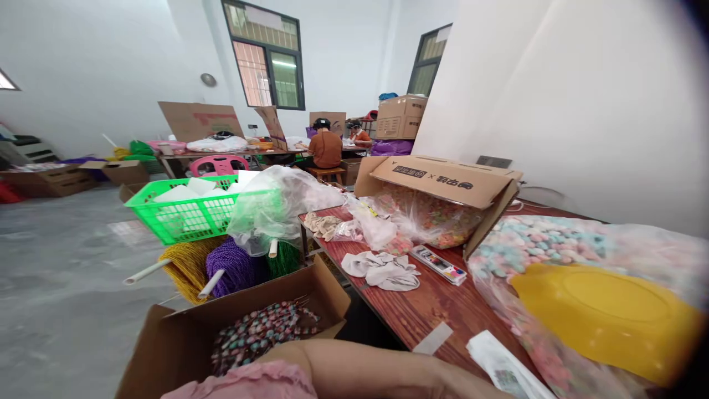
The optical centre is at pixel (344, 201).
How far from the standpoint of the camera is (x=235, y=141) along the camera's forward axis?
6.625 ft

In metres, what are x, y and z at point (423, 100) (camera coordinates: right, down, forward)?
(0.574, -0.967, 1.257)

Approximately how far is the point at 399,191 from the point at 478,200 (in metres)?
0.330

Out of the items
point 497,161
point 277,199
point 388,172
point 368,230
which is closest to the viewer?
point 368,230

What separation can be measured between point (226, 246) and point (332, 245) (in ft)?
1.828

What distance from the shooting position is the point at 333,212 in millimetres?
780

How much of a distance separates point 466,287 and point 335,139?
192.7cm

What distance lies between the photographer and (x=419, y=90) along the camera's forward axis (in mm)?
3652

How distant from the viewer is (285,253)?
0.923 m

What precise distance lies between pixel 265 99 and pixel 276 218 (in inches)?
154.23

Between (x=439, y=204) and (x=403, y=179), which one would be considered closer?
(x=403, y=179)

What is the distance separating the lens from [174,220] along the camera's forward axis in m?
0.783

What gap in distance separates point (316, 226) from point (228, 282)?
563mm

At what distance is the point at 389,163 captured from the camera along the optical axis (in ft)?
2.232

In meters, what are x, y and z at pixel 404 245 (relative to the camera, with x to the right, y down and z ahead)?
(0.188, 0.184, 0.544)

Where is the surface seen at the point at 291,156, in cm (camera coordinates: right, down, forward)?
(-92.7, -104.5, 305.0)

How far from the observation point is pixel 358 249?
57.0cm

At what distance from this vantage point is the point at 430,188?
54.3cm

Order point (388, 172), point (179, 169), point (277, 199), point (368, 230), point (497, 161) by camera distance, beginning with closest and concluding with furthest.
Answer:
point (368, 230) → point (388, 172) → point (277, 199) → point (497, 161) → point (179, 169)

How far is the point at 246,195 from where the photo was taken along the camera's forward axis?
0.808 metres

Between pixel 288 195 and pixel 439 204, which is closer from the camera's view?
pixel 439 204

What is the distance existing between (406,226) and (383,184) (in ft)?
1.030
